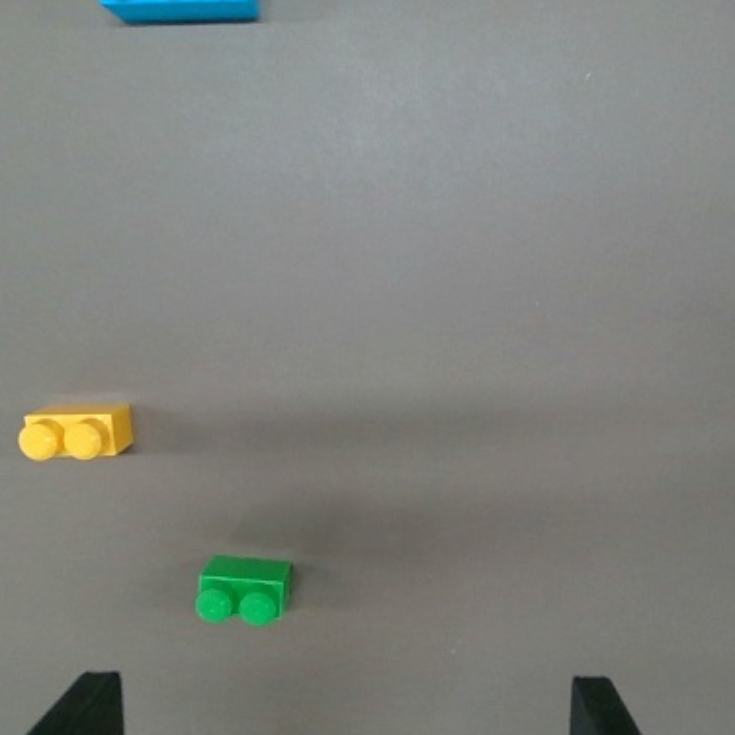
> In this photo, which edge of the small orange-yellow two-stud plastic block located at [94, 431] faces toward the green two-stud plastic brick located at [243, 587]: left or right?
Right.
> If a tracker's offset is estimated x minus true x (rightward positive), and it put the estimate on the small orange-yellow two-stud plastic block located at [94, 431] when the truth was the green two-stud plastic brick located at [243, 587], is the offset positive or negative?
Negative.
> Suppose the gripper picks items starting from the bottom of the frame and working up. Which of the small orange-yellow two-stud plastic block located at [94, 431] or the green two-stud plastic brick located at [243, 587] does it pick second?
The small orange-yellow two-stud plastic block.
